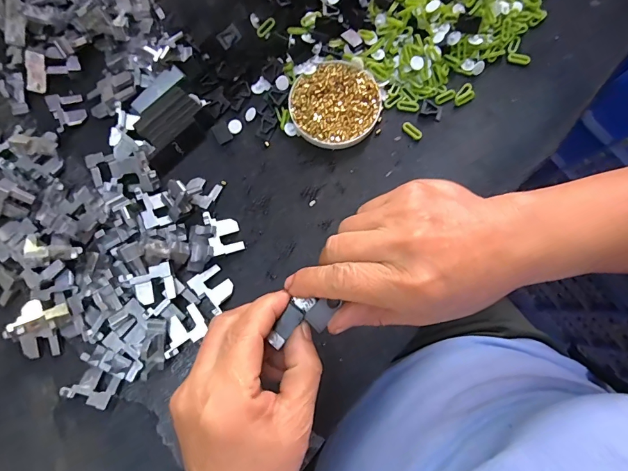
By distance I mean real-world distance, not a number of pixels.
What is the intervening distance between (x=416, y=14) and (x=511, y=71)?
3.94 inches

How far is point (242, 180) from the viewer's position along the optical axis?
1.048 ft

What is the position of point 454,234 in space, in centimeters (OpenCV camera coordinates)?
(6.9, 0.0, 18.5)

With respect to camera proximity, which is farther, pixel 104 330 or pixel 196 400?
pixel 104 330

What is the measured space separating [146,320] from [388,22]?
0.310 m

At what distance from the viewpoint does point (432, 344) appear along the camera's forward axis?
0.365 meters

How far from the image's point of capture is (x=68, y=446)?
0.284 m

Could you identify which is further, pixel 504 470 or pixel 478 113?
pixel 478 113

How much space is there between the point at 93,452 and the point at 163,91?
0.940 ft

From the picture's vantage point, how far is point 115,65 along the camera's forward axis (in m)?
0.333

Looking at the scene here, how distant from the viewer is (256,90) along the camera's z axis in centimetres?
33.5

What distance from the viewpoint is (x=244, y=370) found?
0.178m

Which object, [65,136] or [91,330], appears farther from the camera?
[65,136]

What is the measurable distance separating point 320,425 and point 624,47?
1.374 feet

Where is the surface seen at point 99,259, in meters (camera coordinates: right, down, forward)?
(-0.166, 0.018, 0.298)

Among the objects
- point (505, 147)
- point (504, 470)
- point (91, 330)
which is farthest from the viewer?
point (505, 147)

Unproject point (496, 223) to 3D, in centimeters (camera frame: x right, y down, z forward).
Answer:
(9.6, -0.6, 19.8)

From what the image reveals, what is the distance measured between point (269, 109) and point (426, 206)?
0.619 feet

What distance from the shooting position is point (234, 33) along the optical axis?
32.7cm

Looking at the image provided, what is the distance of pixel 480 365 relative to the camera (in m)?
0.331

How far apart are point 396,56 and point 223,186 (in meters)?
0.183

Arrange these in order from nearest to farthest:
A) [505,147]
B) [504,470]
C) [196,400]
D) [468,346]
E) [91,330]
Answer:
[196,400] → [504,470] → [91,330] → [505,147] → [468,346]

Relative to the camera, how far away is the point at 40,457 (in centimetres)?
28.2
